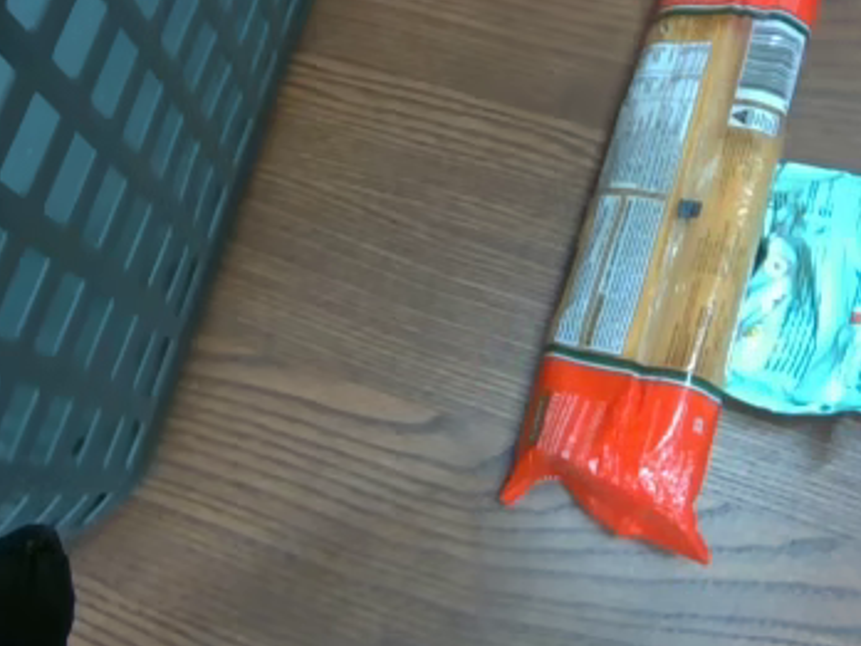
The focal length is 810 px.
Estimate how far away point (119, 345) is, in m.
0.292
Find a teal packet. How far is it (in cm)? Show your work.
Location: (812, 352)
Edges: (807, 414), (860, 177)
Span in pixels = √((860 − 807)² + (414 − 177)²) = 243 px
Real span ≈ 10.8 cm
Distance from the camera = focal length × real span ÷ span in pixels = 810 × 10.8 ÷ 243 = 36.0 cm
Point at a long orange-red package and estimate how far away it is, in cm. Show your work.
Location: (619, 414)
Edges: (587, 216), (757, 252)
Span in pixels = √((757 − 587)² + (252 − 216)²) = 174 px
Real span ≈ 7.6 cm
Distance from the camera = focal length × real span ÷ span in pixels = 810 × 7.6 ÷ 174 = 35.4 cm
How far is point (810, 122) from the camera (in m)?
0.406
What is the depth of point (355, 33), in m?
0.436
